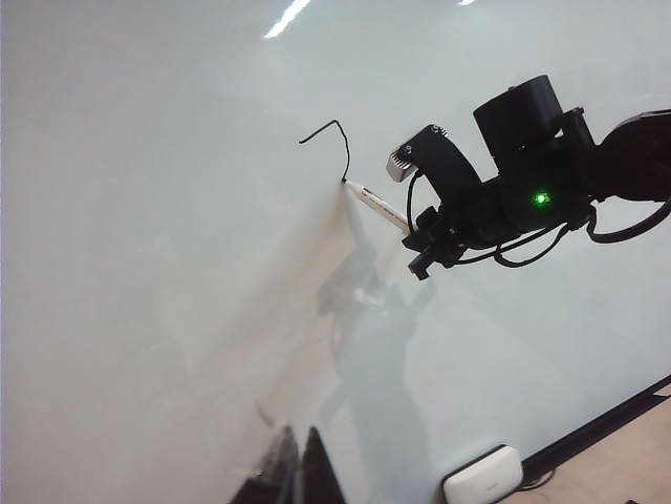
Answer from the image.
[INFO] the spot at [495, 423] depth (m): 0.72
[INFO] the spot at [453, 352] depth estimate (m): 0.68
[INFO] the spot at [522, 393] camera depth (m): 0.74
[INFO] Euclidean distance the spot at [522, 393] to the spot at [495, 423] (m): 0.06
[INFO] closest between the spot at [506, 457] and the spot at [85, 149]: spot at [85, 149]
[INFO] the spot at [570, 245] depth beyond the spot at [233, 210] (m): 0.20
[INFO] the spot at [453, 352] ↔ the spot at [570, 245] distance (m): 0.26
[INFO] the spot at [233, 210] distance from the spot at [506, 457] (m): 0.53
